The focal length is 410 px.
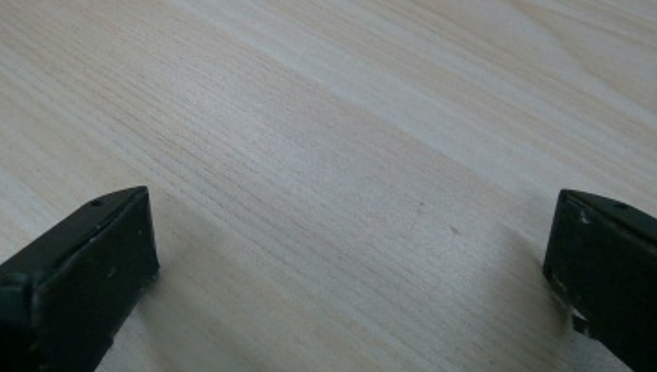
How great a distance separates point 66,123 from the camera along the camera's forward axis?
0.14 meters

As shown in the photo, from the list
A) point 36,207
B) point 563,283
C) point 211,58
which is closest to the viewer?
point 563,283

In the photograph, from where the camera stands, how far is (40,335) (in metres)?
0.06

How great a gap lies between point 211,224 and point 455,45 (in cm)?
11.5

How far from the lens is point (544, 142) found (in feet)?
0.47

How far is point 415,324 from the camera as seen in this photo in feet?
0.38

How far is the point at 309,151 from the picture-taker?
0.14m

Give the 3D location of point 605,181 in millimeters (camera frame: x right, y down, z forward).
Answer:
(91, -2, 136)

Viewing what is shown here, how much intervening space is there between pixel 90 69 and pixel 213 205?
0.08 m

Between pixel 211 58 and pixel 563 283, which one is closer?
pixel 563 283

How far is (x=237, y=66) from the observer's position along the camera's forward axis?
0.502 feet

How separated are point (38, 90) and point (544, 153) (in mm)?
186

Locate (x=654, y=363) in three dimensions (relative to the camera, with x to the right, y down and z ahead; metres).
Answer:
(0.053, 0.029, 0.068)

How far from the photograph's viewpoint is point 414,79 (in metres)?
0.15

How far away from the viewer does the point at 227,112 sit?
0.14 meters

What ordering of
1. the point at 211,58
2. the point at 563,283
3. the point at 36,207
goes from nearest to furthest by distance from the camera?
the point at 563,283
the point at 36,207
the point at 211,58

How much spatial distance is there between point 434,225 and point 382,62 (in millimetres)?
67

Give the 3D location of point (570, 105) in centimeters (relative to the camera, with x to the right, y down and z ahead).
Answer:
(8.8, -2.9, 14.9)

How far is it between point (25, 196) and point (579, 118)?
19.3cm

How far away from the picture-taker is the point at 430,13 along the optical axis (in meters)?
0.17

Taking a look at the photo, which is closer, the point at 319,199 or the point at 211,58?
the point at 319,199

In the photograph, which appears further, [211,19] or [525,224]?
[211,19]

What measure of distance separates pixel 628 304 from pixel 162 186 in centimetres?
12.5
